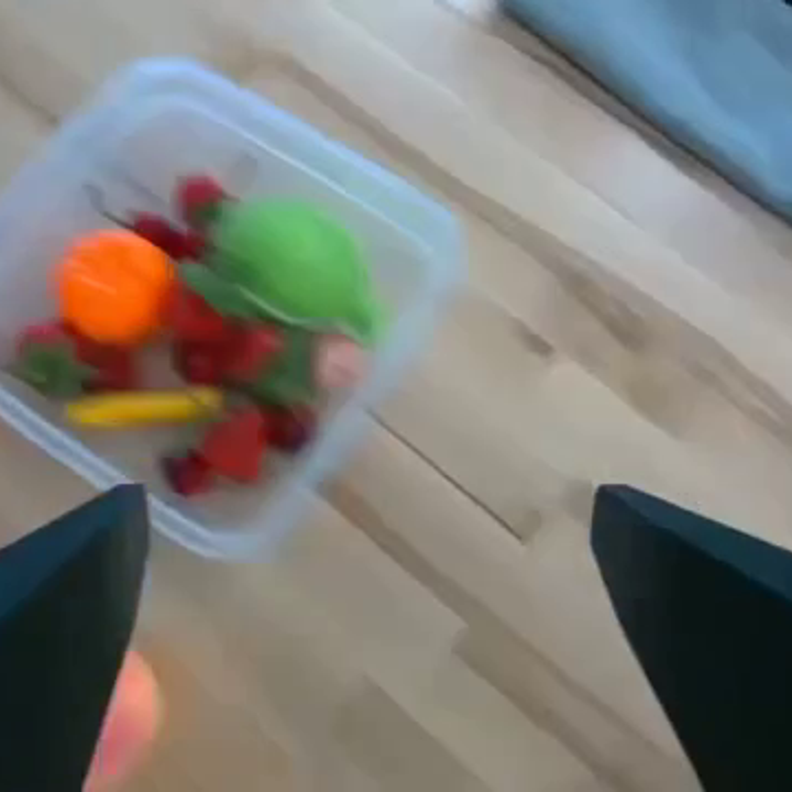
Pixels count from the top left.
Q: To get rid of the orange ball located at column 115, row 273 with a single half-width crop, which side should I cut away, left or right?
A: Left.
Q: If this photo were printed across a two-page spread, which page would the small red strawberry located at column 188, row 474 be on, left or right?
A: Left.
Q: A scanner reads this picture one horizontal line at a time, beginning with the top line. Which of the small red strawberry located at column 188, row 474 or the orange ball does it reach first?
A: The orange ball.
Q: Suppose two copies of the small red strawberry located at column 188, row 474 slid sideways at the same speed in opposite directions. Which way, right or left, is the one that exits the photo last going?
A: Right.
